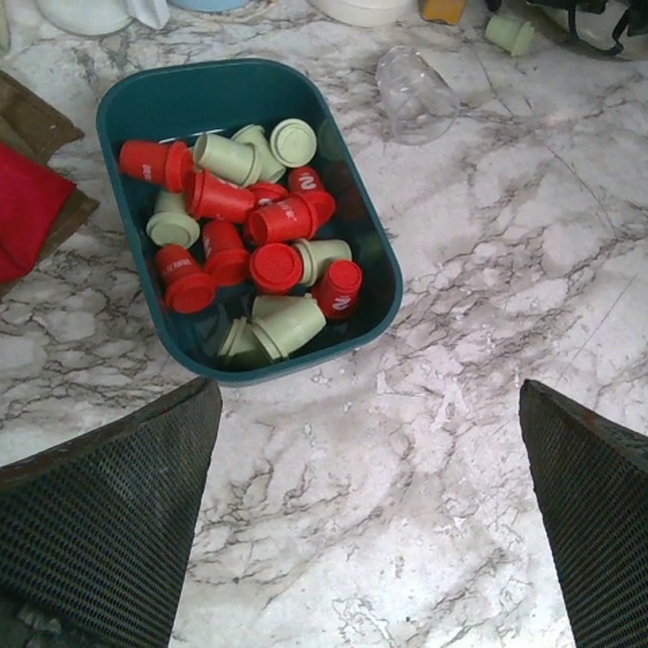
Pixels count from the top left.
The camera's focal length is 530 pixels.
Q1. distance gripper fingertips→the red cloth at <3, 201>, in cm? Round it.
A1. 34 cm

